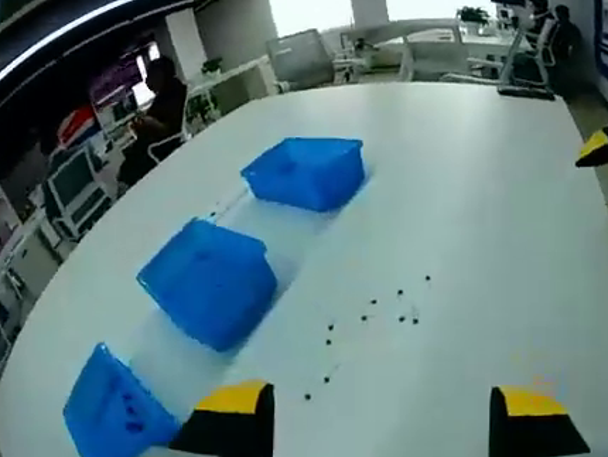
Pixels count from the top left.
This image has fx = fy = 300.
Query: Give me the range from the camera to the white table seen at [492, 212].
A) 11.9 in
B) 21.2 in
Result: A
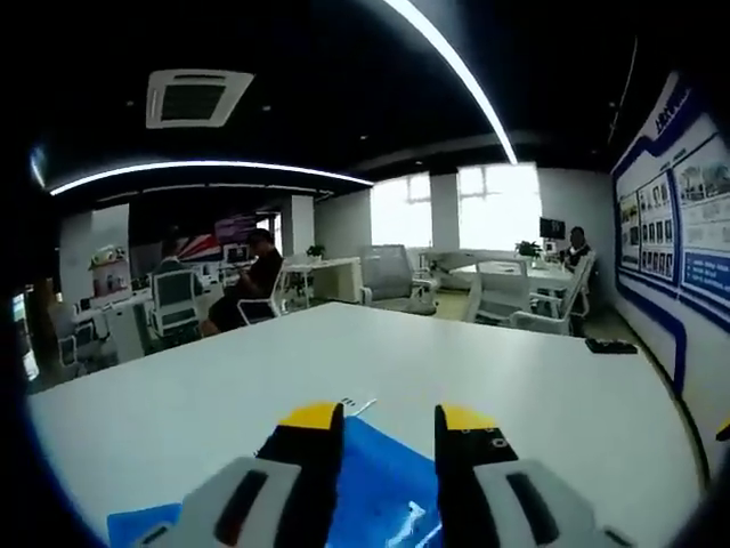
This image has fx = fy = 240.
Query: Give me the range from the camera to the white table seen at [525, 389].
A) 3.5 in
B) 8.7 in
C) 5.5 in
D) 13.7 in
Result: D
